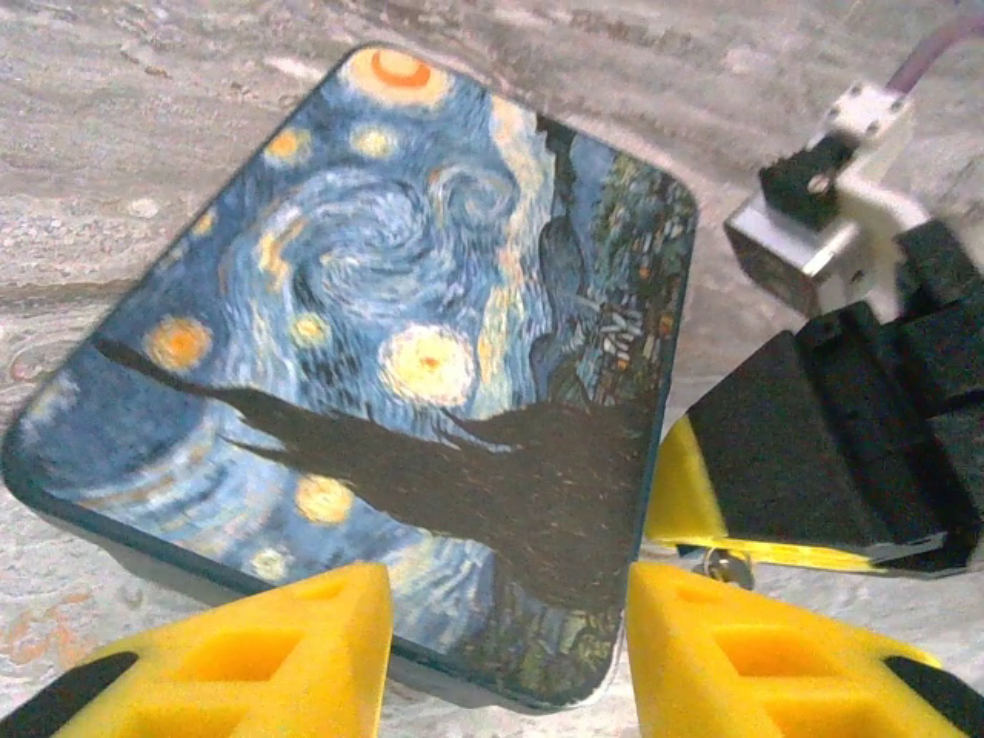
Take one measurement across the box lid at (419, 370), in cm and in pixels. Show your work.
Physical span ≈ 12.6 cm
Opposite edges: (158, 259), (652, 470)
Apparent span = √((652 − 158)² + (470 − 259)²) = 537 px
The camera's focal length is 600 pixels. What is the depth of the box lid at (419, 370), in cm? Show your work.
Depth = focal length × physical span ÷ apparent span = 600 × 12.6 ÷ 537 = 14.1 cm
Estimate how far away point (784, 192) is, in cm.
16.3
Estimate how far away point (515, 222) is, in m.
0.176
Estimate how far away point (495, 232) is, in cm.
17.1
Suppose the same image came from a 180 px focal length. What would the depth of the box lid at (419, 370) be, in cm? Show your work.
Depth = focal length × physical span ÷ apparent span = 180 × 12.6 ÷ 537 = 4.2 cm
